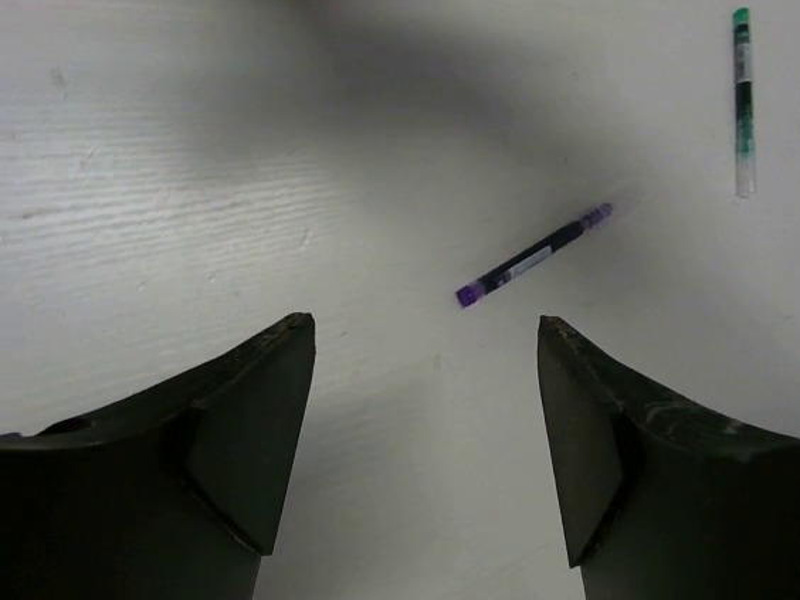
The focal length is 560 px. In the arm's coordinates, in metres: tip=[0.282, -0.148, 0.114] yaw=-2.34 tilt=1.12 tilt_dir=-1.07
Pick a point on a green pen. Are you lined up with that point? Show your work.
Green pen: pixel (745, 149)
Where the gripper would land if it went straight down: (307, 334)
Offset right in the image ≈ 0.307 m
Offset up in the image ≈ 0.133 m
Image right, in the arm's axes = (cos(yaw), sin(yaw)) = (cos(-2.34), sin(-2.34)) = (-0.696, -0.718)
Image up, in the arm's axes = (-sin(yaw), cos(yaw)) = (0.718, -0.696)
Move = offset right × image right + offset up × image up = 0.307 × (-0.696, -0.718) + 0.133 × (0.718, -0.696) = (-0.118, -0.313) m
Goal = tip + move = (0.282, -0.148) + (-0.118, -0.313) = (0.164, -0.461) m
Distance to move = √((-0.118)² + (-0.313)²) = 0.335 m
Lined up (within 0.02 m)? 0.335 ≥ 0.02, so no
